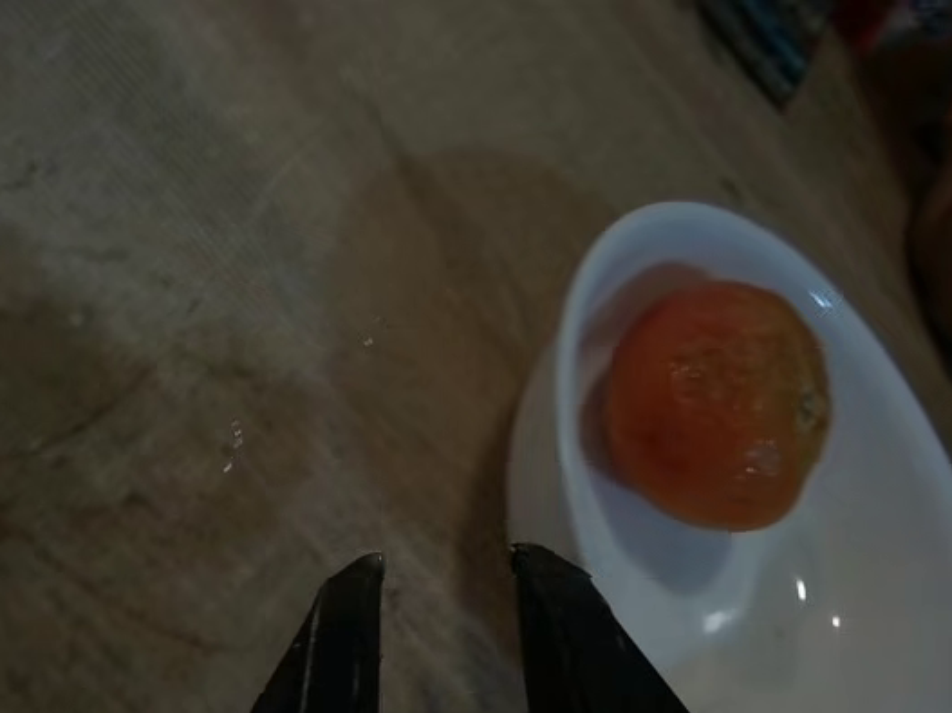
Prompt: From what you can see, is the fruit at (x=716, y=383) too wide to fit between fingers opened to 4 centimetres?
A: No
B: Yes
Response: B

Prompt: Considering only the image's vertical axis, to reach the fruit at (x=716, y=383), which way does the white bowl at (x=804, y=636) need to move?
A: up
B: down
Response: A

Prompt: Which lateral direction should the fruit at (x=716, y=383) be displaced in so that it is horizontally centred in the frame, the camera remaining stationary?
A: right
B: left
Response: B

